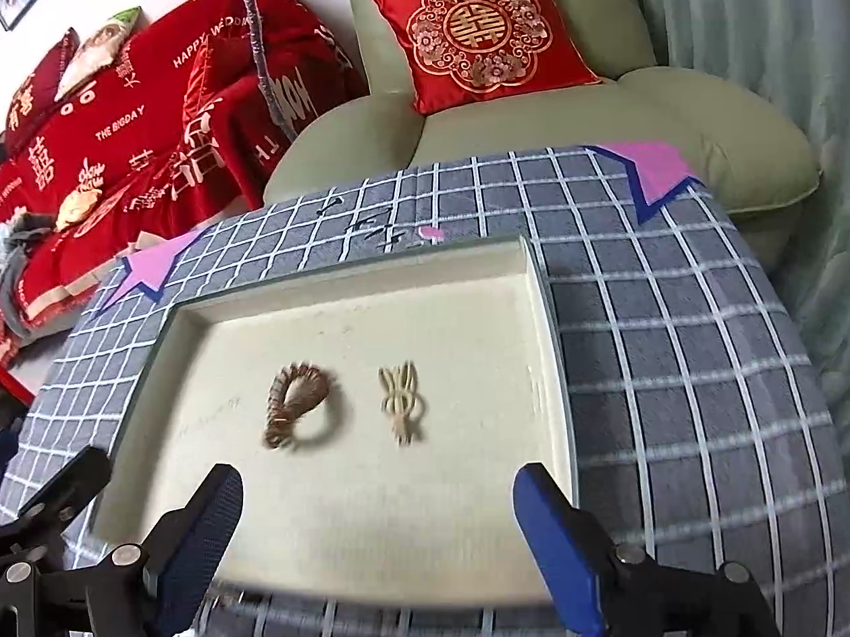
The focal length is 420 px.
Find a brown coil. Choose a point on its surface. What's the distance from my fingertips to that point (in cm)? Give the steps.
Where the fingertips would meet: pixel (379, 477), depth ~ 12.9 cm
Brown coil: pixel (299, 389), depth ~ 25.3 cm
Forward = object depth - fingertip depth = 25.3 - 12.9 = 12.4 cm
Right of the fingertips ~ -4.8 cm
Down from the fingertips ~ -2.0 cm
Straight-line distance = sqrt(forward**2 + right**2 + down**2) = sqrt(12.4**2 + (-4.8)**2 + (-2.0)**2) = 13.4 cm
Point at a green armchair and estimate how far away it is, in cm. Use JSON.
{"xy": [370, 127], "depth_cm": 67.0}
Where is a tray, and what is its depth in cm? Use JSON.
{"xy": [352, 514], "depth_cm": 21.0}
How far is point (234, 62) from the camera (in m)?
0.837
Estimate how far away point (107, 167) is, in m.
1.359
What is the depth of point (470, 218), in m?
0.322
